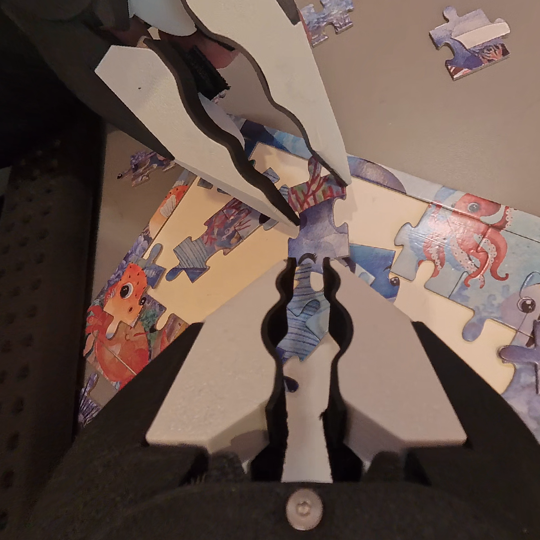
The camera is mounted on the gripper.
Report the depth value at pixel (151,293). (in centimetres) It's roughly 24.1 cm from the lens.
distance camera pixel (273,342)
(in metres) Estimated at 0.099 m.
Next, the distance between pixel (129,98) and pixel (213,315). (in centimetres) roughly 10.2 cm
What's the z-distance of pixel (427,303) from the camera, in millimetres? Close to 159 mm.
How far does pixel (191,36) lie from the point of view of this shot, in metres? 0.163 m or so.
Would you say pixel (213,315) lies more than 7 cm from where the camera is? Yes
